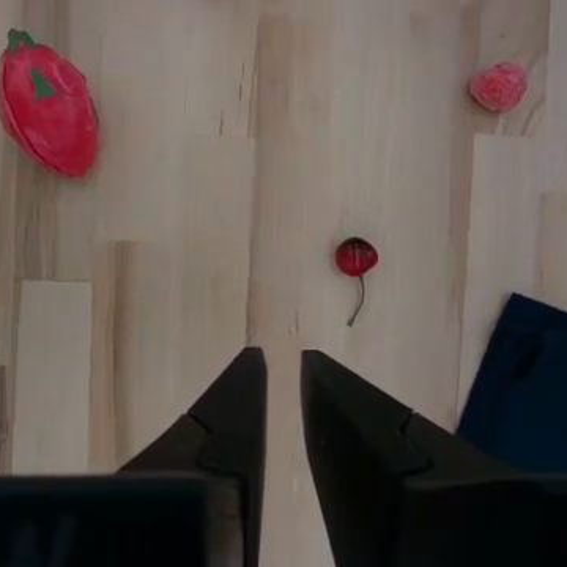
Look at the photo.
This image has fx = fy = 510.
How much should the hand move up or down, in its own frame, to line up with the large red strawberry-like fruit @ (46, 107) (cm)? Up: 5.4 cm.
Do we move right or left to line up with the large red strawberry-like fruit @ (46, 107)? Left.
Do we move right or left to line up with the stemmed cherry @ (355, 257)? Right.
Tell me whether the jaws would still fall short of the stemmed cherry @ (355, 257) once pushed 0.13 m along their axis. Yes.
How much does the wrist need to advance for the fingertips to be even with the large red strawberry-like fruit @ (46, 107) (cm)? 17.4 cm.
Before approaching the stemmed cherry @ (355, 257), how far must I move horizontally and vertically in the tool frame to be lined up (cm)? Right: 5.9 cm / down: 3.0 cm.
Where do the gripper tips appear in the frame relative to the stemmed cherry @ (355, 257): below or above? Below.
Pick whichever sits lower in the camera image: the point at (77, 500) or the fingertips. The point at (77, 500).
